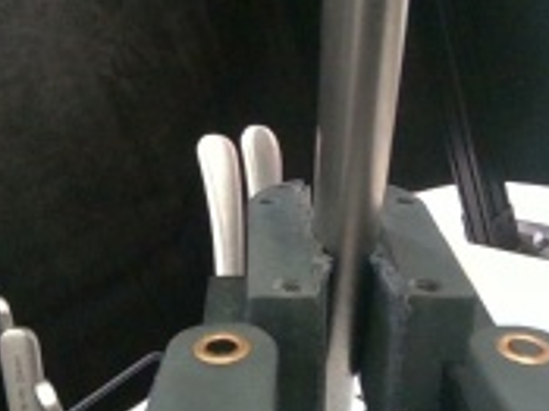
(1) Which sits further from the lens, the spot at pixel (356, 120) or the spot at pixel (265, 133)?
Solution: the spot at pixel (265, 133)
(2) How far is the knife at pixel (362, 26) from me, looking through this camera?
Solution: 3.0 inches
